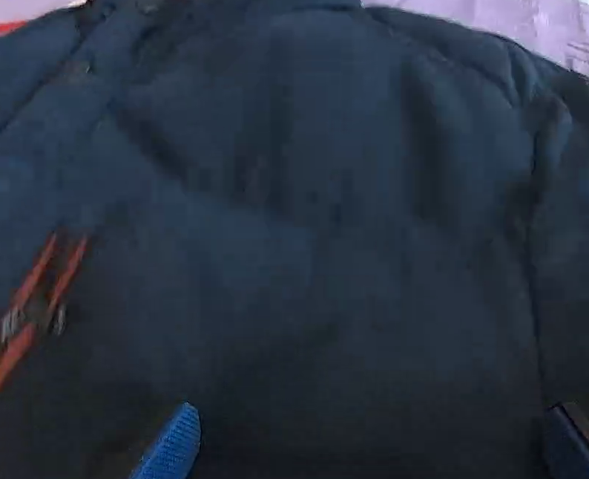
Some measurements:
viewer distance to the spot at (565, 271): 0.124 meters
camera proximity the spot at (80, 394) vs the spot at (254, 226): The spot at (80, 394)
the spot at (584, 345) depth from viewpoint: 0.110 meters
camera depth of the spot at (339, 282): 0.132 meters
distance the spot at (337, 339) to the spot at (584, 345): 0.072 meters
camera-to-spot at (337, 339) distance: 0.122 meters
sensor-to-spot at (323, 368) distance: 0.118 meters
